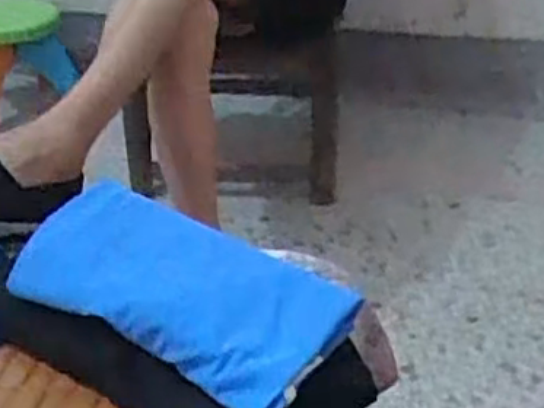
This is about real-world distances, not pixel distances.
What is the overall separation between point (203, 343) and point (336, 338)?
9.4 cm

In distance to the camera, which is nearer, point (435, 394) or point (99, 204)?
point (99, 204)

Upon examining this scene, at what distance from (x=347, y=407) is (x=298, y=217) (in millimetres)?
1134

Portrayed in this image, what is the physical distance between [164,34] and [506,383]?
72.4cm

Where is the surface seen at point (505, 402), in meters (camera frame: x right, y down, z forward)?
(0.333, 0.284, 1.376)

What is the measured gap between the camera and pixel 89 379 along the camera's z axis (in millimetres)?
693

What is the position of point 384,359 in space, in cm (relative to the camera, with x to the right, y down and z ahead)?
(10.2, 14.0, 87.1)

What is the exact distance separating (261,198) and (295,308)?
1.15 meters

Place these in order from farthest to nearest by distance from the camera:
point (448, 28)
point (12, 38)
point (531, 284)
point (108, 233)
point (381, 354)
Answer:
1. point (448, 28)
2. point (12, 38)
3. point (531, 284)
4. point (381, 354)
5. point (108, 233)

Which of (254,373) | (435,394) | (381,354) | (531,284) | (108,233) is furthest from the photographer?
(531,284)

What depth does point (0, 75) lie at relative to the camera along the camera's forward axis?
208.9 cm

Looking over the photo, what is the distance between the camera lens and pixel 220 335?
660 mm

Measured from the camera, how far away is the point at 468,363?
1.45 meters

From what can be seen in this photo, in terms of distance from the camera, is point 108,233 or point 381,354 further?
point 381,354

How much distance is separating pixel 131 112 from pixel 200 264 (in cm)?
92.5

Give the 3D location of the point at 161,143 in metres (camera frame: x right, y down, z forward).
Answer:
(-0.203, -0.111, 1.745)

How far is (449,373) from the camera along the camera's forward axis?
55.75 inches

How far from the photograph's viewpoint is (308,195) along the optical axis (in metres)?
1.94

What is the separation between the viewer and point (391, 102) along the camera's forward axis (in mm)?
2353

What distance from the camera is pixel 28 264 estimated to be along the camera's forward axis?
0.70 meters

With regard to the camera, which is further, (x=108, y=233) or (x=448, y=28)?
(x=448, y=28)

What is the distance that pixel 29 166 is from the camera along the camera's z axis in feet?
4.02

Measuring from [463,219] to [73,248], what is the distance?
124.8 cm
